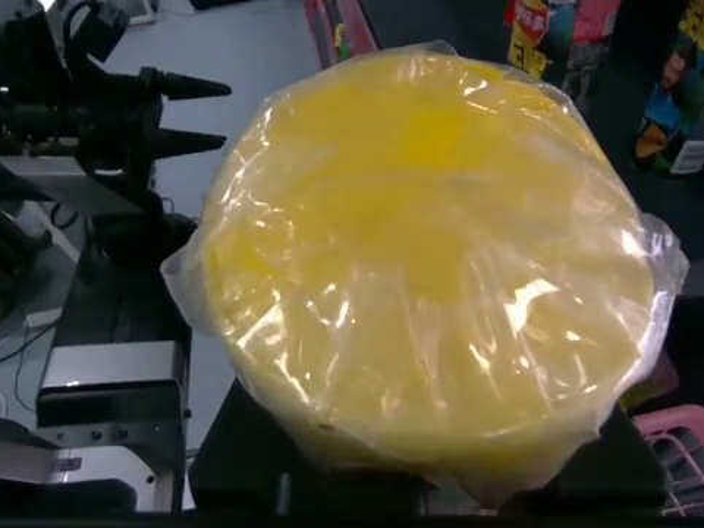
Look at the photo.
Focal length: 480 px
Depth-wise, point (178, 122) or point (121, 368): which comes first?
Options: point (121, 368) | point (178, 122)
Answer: point (121, 368)
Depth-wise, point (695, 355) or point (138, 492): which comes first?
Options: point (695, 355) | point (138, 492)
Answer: point (138, 492)
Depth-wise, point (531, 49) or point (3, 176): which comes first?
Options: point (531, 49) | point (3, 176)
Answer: point (531, 49)
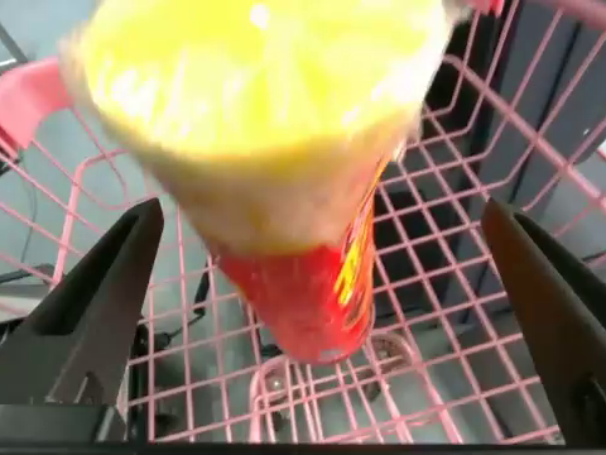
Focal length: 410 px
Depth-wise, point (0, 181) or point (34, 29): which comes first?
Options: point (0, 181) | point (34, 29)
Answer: point (0, 181)
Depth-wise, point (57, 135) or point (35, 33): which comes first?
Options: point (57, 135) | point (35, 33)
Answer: point (57, 135)
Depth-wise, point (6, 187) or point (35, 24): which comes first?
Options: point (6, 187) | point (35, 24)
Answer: point (6, 187)
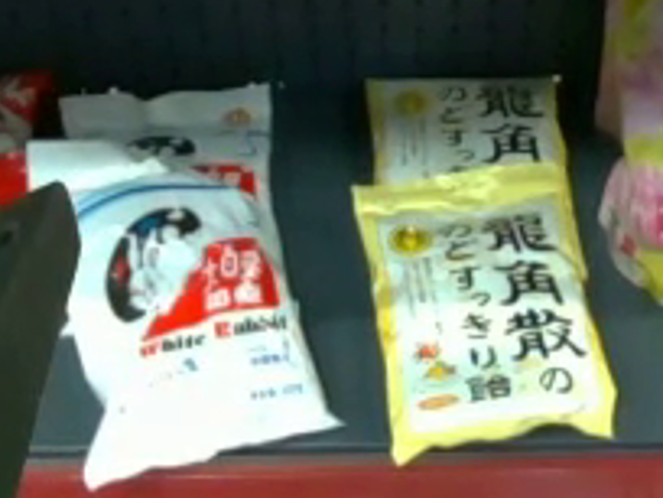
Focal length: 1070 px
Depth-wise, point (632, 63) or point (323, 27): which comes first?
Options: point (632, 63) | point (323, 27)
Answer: point (632, 63)
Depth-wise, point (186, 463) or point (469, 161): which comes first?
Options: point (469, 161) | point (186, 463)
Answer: point (186, 463)
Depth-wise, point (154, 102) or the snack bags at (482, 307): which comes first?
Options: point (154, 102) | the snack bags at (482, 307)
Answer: the snack bags at (482, 307)
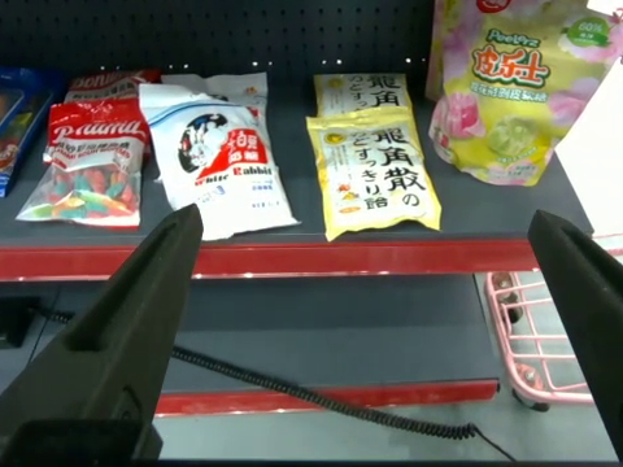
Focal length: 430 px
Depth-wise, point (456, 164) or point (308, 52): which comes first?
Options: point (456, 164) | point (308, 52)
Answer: point (456, 164)
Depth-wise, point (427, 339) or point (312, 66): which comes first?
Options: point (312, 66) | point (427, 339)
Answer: point (312, 66)
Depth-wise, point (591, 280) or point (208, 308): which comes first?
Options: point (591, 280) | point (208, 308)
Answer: point (591, 280)
